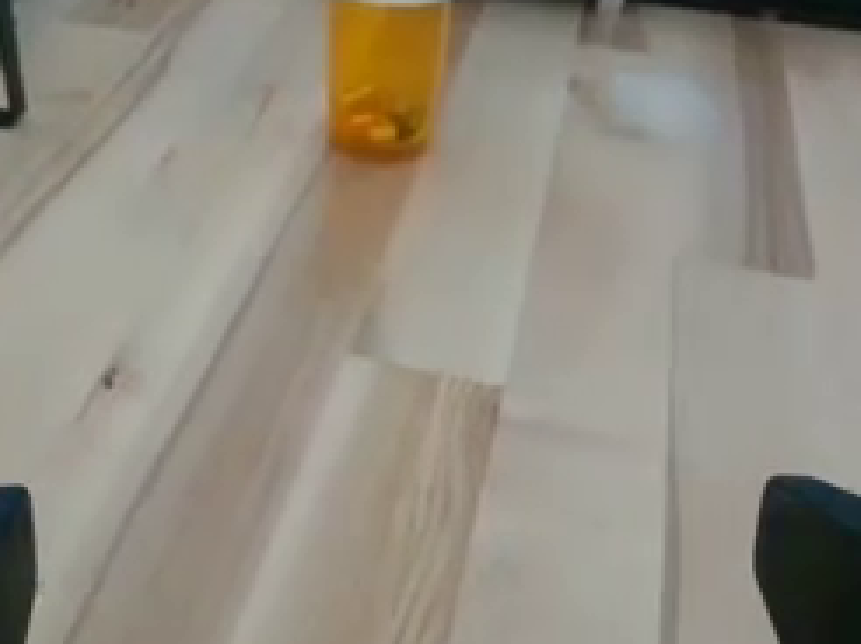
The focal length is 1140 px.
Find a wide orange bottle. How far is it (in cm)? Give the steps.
Pixel: (383, 40)
Endpoints: (327, 47), (446, 47)
Size in pixels = 446 - 327 = 119 px
Actual size ≈ 4.0 cm
Depth = focal length × actual size / size in pixels = 1140 × 4.0 / 119 = 38.3 cm
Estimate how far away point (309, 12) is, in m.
0.507
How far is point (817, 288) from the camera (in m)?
0.348
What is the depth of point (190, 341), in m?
0.319
